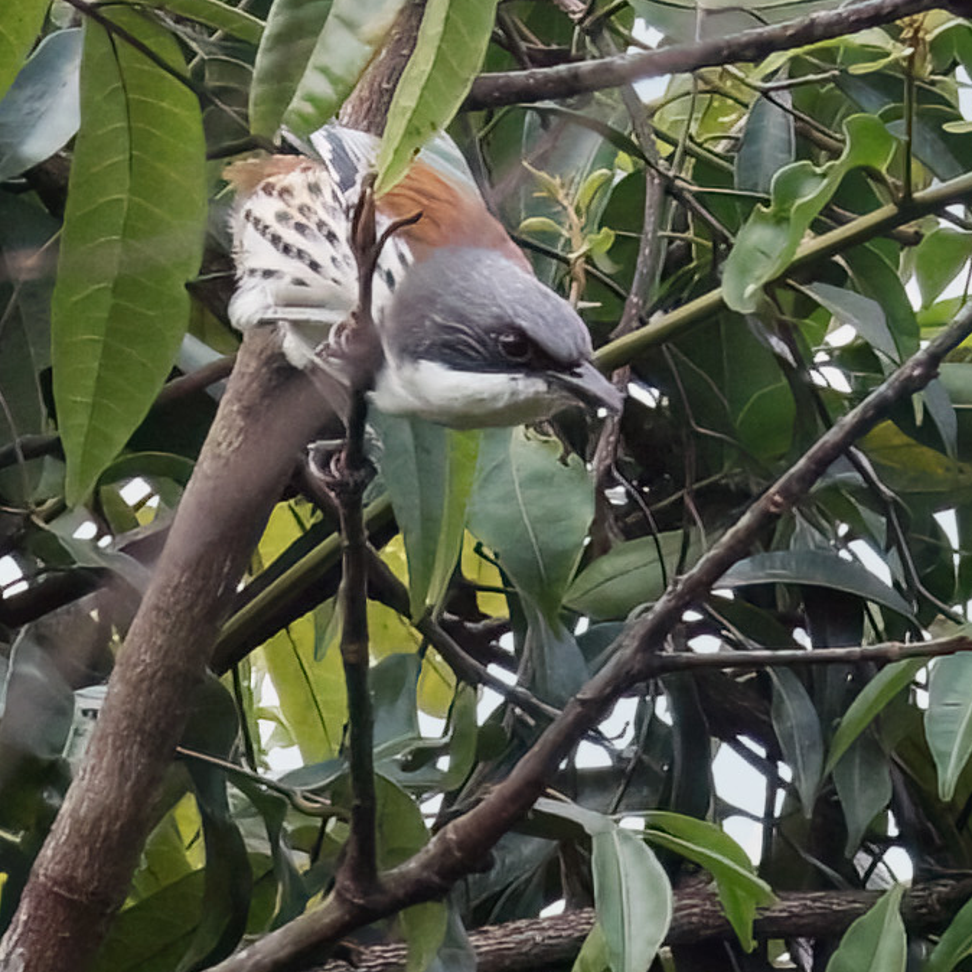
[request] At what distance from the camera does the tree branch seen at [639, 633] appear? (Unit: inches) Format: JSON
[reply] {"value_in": 16.3}
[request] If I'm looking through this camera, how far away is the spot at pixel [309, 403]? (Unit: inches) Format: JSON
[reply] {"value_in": 18.3}
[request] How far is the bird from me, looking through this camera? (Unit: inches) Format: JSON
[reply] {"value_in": 20.8}
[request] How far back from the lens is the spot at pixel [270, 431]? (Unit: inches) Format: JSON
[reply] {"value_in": 18.0}
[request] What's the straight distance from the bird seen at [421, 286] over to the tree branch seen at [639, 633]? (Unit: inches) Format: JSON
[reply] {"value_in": 5.5}
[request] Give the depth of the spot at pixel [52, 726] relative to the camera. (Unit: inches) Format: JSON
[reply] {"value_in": 18.5}
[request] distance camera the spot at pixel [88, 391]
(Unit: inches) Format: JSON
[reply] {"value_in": 17.1}
